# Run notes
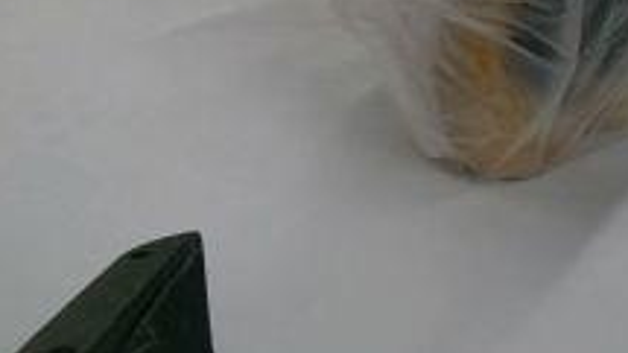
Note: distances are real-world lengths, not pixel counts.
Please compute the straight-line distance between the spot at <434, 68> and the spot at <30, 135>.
about 16.5 cm
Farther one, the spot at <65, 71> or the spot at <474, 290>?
the spot at <65, 71>
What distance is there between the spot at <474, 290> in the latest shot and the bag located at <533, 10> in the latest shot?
about 9.8 cm
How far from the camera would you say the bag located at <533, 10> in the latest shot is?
about 21.5 cm
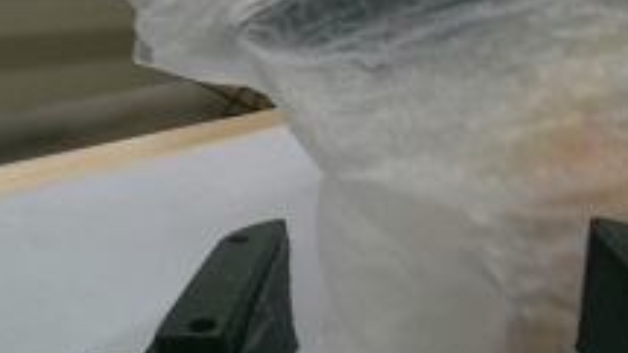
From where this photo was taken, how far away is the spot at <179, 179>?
about 43.4 cm
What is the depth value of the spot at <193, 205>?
about 40.7 cm
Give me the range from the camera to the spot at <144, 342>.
about 29.4 cm
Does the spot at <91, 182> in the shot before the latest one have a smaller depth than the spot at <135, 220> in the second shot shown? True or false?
true
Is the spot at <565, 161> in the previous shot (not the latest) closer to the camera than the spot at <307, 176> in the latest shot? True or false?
true
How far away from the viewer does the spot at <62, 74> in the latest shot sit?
about 162.7 cm
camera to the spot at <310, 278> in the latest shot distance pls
about 35.0 cm
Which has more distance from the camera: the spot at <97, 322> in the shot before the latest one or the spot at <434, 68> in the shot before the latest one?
the spot at <434, 68> in the shot before the latest one
